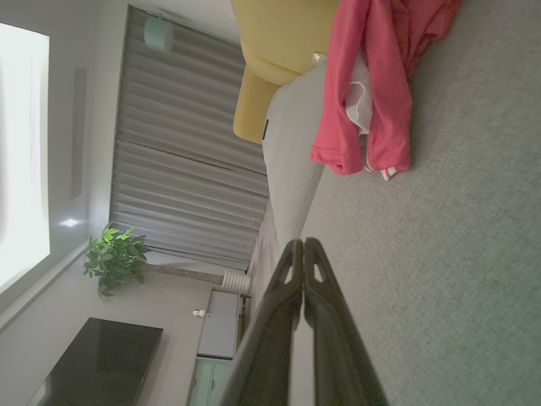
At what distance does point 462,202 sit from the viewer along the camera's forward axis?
0.146 metres

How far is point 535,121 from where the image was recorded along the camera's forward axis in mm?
118

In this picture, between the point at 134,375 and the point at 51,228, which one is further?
the point at 51,228

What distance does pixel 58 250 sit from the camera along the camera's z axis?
359.6cm

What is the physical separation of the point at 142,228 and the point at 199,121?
1772mm

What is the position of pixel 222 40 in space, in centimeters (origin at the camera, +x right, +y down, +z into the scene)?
(-55.7, -192.5, 351.7)

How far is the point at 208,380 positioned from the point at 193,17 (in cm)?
334.5

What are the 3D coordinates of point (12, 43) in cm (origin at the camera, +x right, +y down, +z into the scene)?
(-190.5, -117.9, 222.8)

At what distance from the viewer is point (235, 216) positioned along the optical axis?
4236 mm

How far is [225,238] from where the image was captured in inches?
171.30

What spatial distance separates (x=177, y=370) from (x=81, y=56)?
11.185 feet

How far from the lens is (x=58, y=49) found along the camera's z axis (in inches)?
112.92

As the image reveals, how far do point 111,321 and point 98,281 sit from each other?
717 millimetres

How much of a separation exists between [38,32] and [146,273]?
2680mm

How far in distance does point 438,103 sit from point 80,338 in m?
3.268

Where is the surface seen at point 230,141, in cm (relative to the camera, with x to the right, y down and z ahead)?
(-52.4, -81.5, 389.3)

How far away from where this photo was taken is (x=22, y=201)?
2658mm

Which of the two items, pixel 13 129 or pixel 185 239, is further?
pixel 185 239

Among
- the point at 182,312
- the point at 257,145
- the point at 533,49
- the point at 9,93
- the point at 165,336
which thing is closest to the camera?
the point at 533,49

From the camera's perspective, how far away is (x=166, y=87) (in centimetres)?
367.9

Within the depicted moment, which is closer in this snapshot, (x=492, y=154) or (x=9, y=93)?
(x=492, y=154)

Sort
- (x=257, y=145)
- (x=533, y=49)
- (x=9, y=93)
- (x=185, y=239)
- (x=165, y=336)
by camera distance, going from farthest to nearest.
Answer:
(x=185, y=239) > (x=257, y=145) > (x=165, y=336) > (x=9, y=93) > (x=533, y=49)

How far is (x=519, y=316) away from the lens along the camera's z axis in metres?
0.105
